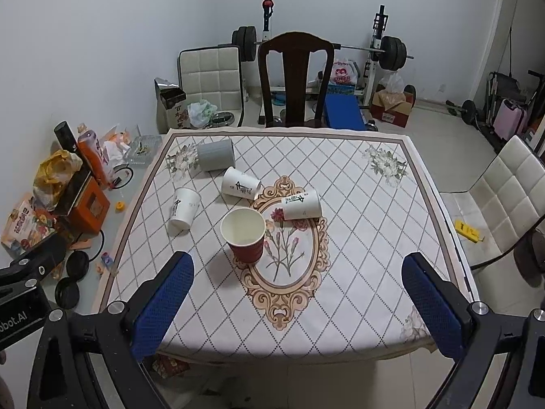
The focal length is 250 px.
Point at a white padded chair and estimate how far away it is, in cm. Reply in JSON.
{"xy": [506, 199], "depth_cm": 84.6}
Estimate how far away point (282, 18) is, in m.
1.955
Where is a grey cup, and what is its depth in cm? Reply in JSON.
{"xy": [216, 150], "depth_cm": 67.0}
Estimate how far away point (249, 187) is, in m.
0.614
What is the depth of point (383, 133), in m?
0.891
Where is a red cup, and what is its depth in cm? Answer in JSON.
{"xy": [245, 234], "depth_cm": 48.0}
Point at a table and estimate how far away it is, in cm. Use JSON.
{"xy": [360, 280], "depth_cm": 50.5}
